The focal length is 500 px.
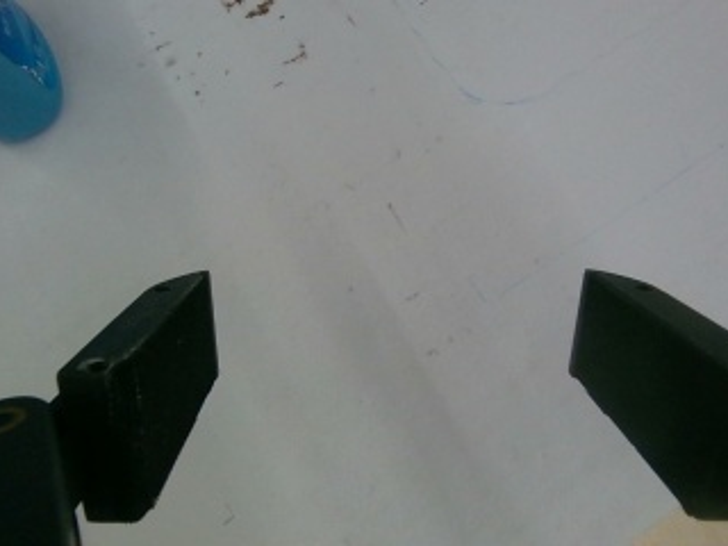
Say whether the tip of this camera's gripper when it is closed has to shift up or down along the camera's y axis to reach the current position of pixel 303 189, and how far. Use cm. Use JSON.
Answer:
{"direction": "up", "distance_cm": 4.9}

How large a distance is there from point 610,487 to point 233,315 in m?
0.187

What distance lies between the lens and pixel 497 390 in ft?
0.744

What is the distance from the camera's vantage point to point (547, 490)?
0.220 meters

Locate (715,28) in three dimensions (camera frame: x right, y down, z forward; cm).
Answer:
(18.1, -12.7, 26.0)

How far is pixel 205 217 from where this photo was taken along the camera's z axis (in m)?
0.235

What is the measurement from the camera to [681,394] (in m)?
0.076

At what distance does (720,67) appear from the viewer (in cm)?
25.7

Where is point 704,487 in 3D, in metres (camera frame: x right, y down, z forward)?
(0.049, 0.031, 0.073)

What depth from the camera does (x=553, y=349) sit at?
0.756 ft

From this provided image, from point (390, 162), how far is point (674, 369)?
0.183m

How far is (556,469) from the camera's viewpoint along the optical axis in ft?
0.728

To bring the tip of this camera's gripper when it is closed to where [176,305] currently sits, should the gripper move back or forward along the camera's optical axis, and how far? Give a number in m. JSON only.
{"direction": "back", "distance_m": 0.029}

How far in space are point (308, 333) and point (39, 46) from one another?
0.186 meters

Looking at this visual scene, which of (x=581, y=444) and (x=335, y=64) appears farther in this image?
(x=335, y=64)

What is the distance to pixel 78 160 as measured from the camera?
238mm

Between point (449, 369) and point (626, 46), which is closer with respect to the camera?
point (449, 369)

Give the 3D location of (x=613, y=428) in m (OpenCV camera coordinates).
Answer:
(0.112, 0.071, 0.226)

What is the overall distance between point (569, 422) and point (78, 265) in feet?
0.788

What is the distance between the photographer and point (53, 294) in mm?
228

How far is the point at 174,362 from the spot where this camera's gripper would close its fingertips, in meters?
0.049

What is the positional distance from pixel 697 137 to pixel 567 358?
13.1 cm

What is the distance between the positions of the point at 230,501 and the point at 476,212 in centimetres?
17.4

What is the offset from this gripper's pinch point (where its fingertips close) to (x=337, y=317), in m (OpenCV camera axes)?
(-0.018, 0.012, 0.117)

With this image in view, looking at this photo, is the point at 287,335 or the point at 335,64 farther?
the point at 335,64
